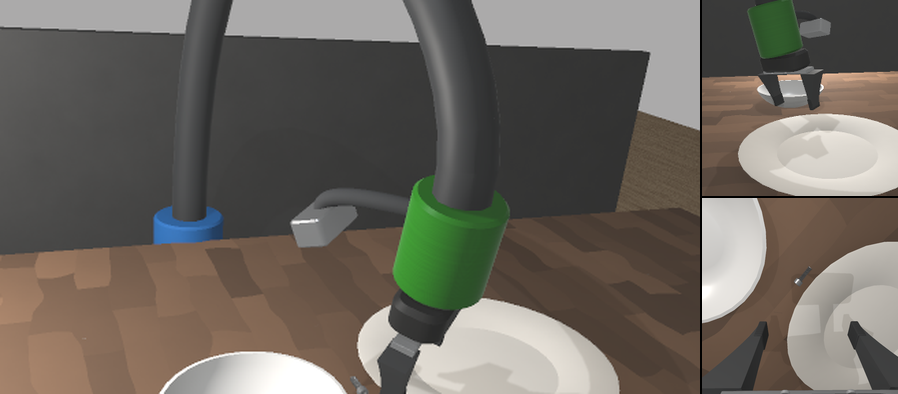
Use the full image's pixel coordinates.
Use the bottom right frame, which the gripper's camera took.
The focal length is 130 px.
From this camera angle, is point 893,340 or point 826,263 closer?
point 826,263

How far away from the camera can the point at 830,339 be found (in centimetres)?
18.7

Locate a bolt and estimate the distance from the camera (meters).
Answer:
[802, 276], 0.148 meters

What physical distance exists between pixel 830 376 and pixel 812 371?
0.114 feet

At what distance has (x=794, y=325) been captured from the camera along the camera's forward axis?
160mm

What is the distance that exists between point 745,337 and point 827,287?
0.123 meters

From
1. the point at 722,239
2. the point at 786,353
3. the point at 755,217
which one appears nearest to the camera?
the point at 755,217

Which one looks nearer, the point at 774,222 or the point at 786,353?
the point at 774,222

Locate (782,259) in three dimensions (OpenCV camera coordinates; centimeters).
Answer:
(-2.0, -4.1, 14.6)

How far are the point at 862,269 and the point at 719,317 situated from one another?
6.23 inches

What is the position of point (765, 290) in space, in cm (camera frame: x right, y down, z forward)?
(-4.1, -0.7, 15.4)

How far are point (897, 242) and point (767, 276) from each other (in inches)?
5.92

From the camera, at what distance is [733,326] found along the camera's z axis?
0.163 m

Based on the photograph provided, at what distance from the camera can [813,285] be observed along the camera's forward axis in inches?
5.77

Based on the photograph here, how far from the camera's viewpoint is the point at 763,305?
6.29 inches

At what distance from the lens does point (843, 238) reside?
0.149 m

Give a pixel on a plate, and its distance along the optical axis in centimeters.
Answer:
(832,311), 17.3 centimeters

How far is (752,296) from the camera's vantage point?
15.4 cm

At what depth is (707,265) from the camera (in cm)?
13.3
